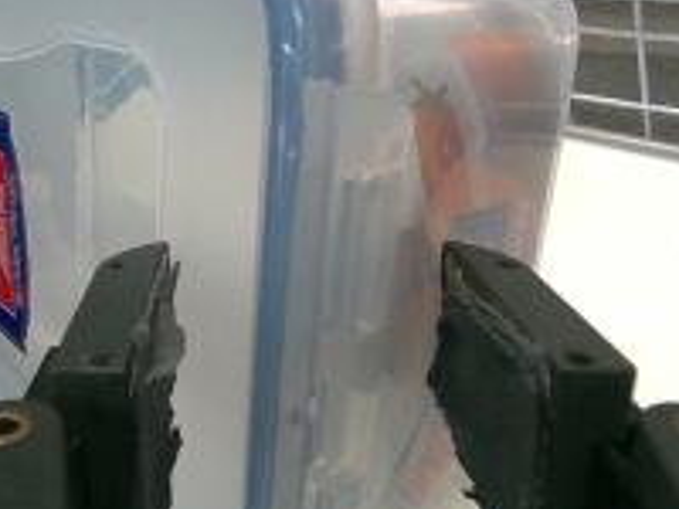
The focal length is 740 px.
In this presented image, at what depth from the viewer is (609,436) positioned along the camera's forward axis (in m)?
0.076

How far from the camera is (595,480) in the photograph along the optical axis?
76mm

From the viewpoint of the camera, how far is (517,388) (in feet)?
0.262

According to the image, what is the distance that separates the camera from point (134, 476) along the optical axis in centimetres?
6.9

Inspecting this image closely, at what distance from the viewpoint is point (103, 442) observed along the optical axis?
0.068 meters

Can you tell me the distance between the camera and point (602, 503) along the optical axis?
0.075 metres
